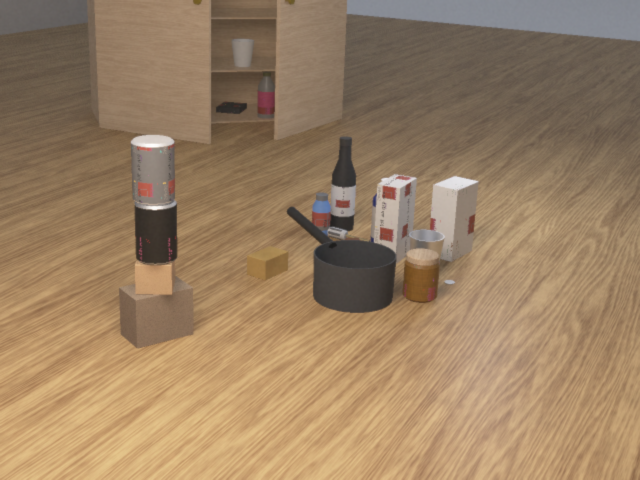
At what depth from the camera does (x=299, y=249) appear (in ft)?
7.367

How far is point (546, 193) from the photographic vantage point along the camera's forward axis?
2.760m

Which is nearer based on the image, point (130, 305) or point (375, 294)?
point (130, 305)

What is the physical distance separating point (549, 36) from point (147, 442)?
5218mm

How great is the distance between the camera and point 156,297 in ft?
5.640

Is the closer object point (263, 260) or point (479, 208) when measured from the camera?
point (263, 260)

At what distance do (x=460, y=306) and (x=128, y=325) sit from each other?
673mm

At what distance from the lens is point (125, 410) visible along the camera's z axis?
1522mm

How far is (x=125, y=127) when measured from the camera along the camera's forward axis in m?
3.262

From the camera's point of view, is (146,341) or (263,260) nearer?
(146,341)

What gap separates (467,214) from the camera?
221.4 centimetres

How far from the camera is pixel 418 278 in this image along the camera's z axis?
1950 millimetres

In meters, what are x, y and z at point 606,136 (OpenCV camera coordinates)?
(1.039, -0.375, 3.479)

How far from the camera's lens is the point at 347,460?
1410mm

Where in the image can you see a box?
[454,215]

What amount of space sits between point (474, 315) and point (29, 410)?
879 mm

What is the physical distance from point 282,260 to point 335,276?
0.227 meters

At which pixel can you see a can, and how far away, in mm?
(153,170), 1639 mm

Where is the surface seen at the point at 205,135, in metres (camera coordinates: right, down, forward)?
(-0.375, -0.342, 3.142)
